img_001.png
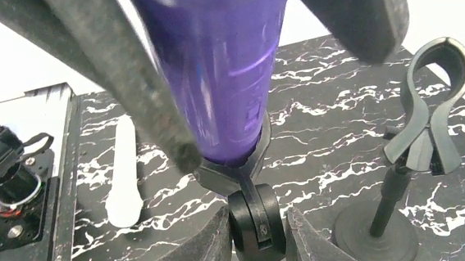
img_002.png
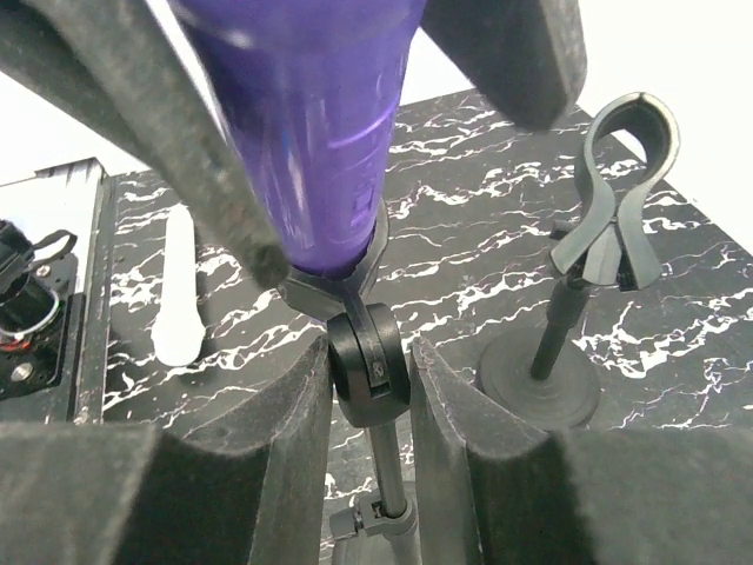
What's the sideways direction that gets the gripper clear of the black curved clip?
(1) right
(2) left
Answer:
2
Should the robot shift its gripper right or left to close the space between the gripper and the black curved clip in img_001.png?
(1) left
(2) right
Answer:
2
